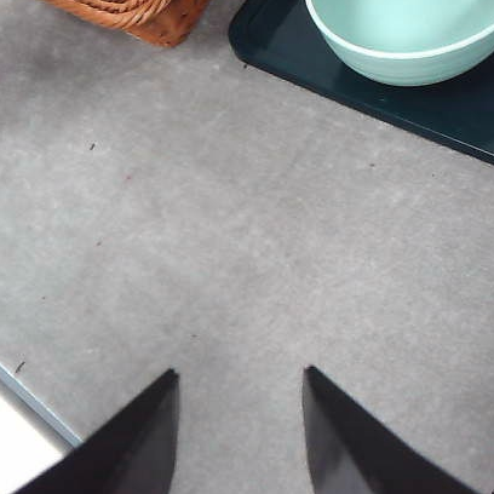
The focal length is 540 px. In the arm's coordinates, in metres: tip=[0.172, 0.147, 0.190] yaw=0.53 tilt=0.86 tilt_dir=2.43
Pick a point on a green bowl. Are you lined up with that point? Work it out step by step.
Green bowl: pixel (417, 21)
Where the gripper would land if it went straight down: (359, 453)
Error right in the image ≈ 0.059 m
Error up in the image ≈ 0.249 m
Image right, in the arm's axes = (cos(yaw), sin(yaw)) = (cos(0.53), sin(0.53)) = (0.863, 0.506)
Image up, in the arm's axes = (-sin(yaw), cos(yaw)) = (-0.506, 0.863)
Move = error right * image right + error up * image up = 0.059 * (0.863, 0.506) + 0.249 * (-0.506, 0.863) = (-0.075, 0.245) m
Target = tip + move = (0.172, 0.147) + (-0.075, 0.245) = (0.097, 0.392) m
Length of the move = sqrt((-0.075)^2 + 0.245^2) = 0.256 m
Lined up (within 0.02 m)? 0.256 >= 0.02, so no
